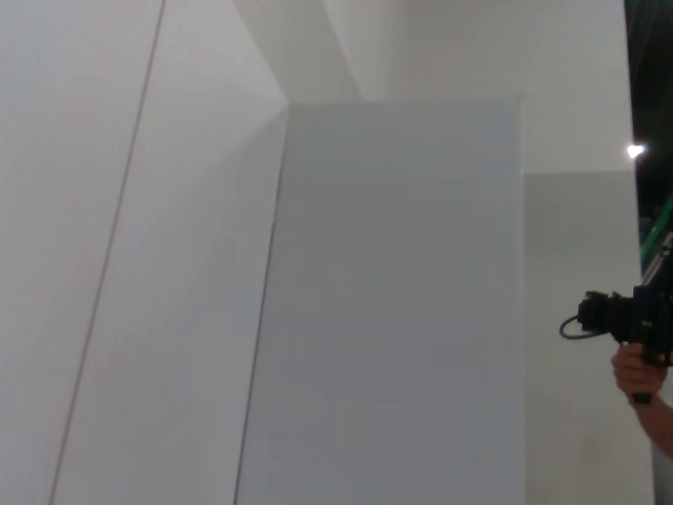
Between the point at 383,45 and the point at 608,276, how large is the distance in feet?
3.022

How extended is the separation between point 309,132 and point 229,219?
0.267 meters

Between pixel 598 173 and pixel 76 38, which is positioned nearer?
pixel 76 38

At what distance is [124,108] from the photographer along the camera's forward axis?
63.8 cm

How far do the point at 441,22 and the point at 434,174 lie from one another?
4.545 feet

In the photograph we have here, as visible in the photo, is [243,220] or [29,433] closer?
[29,433]

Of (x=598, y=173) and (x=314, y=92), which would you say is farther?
(x=598, y=173)

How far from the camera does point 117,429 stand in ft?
2.049

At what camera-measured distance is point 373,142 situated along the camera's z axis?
1023 millimetres

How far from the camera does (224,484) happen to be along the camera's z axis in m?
0.846

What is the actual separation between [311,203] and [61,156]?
0.501 metres

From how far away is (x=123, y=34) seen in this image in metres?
0.637

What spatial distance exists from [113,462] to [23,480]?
0.394 feet

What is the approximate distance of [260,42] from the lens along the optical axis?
1.057 meters

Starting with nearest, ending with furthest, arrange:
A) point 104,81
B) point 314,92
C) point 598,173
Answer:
point 104,81
point 314,92
point 598,173

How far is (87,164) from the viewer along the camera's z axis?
58.3 cm

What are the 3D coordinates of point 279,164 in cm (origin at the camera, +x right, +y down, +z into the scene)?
(-8.2, -14.7, 104.1)

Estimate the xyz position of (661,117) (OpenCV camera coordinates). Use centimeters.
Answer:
(214.0, -88.9, 416.7)

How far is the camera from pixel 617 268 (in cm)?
174.5

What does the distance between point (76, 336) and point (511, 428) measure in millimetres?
549

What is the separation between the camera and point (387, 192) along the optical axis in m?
0.988

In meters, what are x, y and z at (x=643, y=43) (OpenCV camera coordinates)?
(1.946, -1.315, 4.014)

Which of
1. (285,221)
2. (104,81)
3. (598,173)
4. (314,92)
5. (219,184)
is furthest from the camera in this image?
(598,173)
